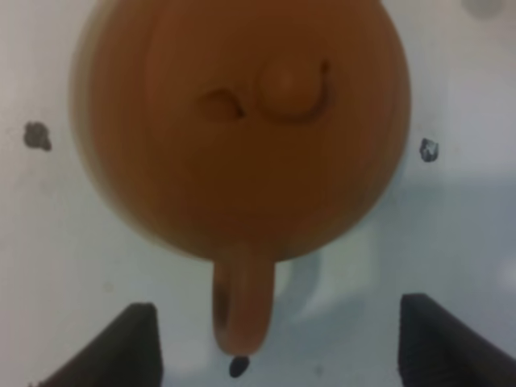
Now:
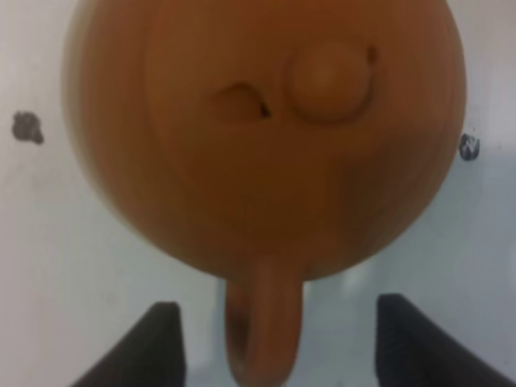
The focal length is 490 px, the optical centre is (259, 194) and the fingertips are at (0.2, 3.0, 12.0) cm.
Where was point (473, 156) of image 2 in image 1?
[433, 158]
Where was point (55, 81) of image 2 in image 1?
[62, 94]
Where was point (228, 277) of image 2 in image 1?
[215, 259]
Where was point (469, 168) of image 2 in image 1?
[429, 169]
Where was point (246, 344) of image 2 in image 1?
[227, 314]
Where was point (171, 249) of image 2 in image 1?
[165, 234]
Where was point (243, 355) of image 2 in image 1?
[225, 324]
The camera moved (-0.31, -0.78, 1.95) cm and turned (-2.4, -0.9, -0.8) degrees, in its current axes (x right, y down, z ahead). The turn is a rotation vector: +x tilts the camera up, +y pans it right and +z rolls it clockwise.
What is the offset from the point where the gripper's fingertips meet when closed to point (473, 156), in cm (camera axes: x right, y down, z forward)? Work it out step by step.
Match in image 1: (433, 158)
Lens distortion: small
Corrected for the turn = (433, 158) rotated by (2.4, 0.9, 0.8) degrees = (443, 140)
Shift in x = 443 - 473 = -30 px
Pixels from centre = 443 - 259 = 184 px
Depth = (focal length * move right - pixels from centre * move ahead) / shift = (490 * (-0.31) - 184 * 1.95) / (-30) = (-151.9 - 358.8) / (-30) = -510.7 / (-30) = 17.0 cm
Right of the camera = (x - centre x) * depth / focal length = (473 - 259) * 17.0 / 490 = 7.4 cm
Down from the camera = (y - centre y) * depth / focal length = (156 - 194) * 17.0 / 490 = -1.3 cm
From the fingertips = (right, down, depth) - fingertips = (7.4, -1.3, 17.0) - (0.2, 3.0, 12.0) = (7.2, -4.3, 5.0) cm
Between the fingers? no
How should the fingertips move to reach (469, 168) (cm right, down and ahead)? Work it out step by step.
Match in image 1: (429, 169)
Lens distortion: small
Corrected for the turn = (429, 169) rotated by (2.4, 0.9, 0.8) degrees = (439, 151)
Shift in x = 439 - 469 = -30 px
Pixels from centre = 439 - 259 = 180 px
Depth = (focal length * move right - pixels from centre * move ahead) / shift = (490 * (-0.31) - 180 * 1.95) / (-30) = (-151.9 - 351) / (-30) = -502.9 / (-30) = 16.8 cm
Right of the camera = (x - centre x) * depth / focal length = (469 - 259) * 16.8 / 490 = 7.2 cm
Down from the camera = (y - centre y) * depth / focal length = (168 - 194) * 16.8 / 490 = -0.9 cm
From the fingertips = (right, down, depth) - fingertips = (7.2, -0.9, 16.8) - (0.2, 3.0, 12.0) = (7.0, -3.9, 4.8) cm
Between the fingers? no
